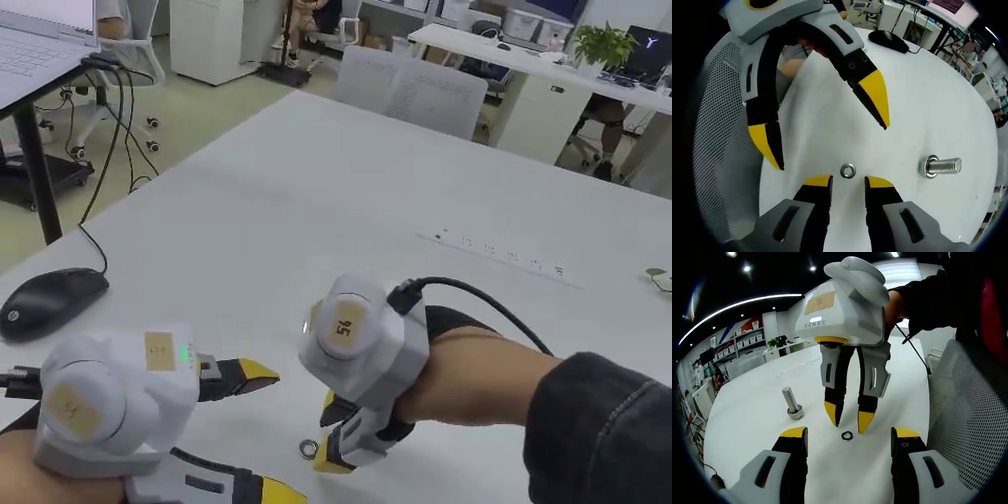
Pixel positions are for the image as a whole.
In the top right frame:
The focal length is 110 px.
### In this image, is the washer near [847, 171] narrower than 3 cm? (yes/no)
Yes

